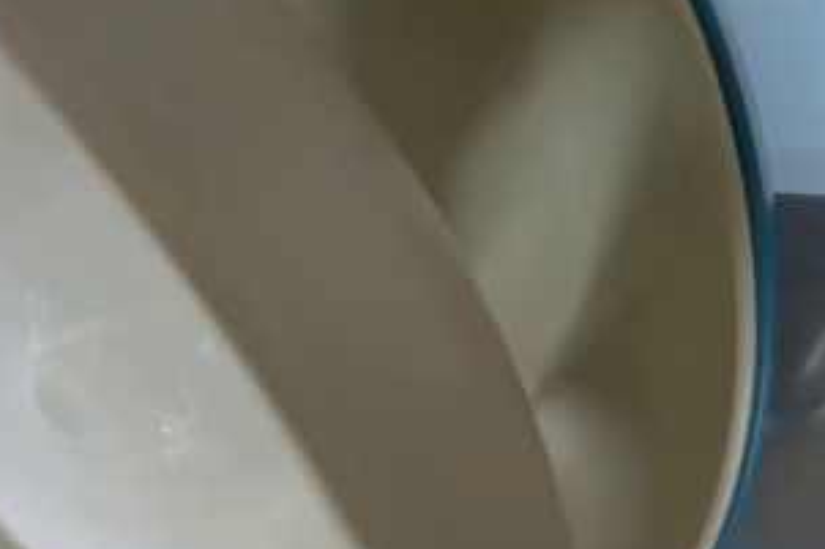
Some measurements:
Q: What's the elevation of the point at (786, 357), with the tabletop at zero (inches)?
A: Roughly 0.0 in.
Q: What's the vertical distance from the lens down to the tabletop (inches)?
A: Roughly 6.6 in.
